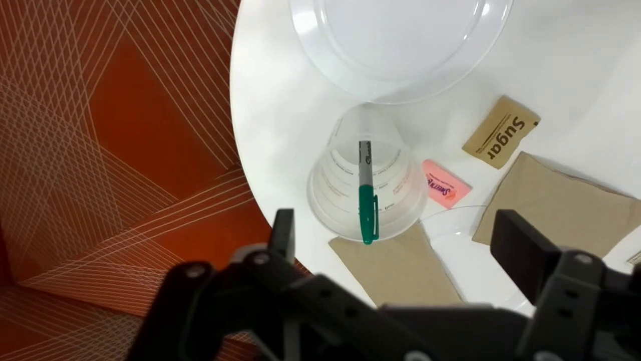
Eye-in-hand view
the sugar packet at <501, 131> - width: 45 millimetres
